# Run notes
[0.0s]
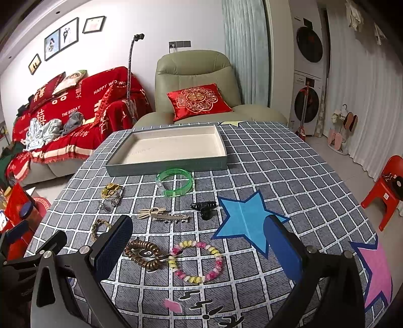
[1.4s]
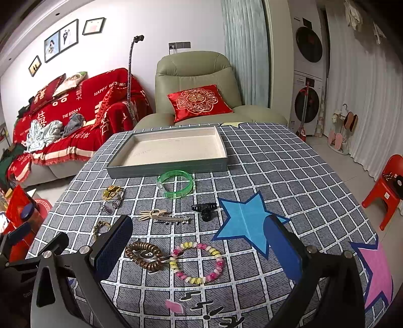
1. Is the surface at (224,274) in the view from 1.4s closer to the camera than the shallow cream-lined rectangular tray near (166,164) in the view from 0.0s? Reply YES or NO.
YES.
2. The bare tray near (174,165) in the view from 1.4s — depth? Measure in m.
0.33
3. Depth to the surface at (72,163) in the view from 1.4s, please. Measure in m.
1.01
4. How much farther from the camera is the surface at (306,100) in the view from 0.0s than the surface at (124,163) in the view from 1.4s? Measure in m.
0.80
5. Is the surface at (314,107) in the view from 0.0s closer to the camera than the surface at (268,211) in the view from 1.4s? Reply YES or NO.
NO.
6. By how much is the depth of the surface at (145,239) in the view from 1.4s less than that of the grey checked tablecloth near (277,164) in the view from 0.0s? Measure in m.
0.13
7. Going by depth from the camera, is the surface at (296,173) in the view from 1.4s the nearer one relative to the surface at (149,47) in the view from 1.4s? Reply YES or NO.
YES.
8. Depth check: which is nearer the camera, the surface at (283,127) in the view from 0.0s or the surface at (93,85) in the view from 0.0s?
surface at (283,127) in the view from 0.0s
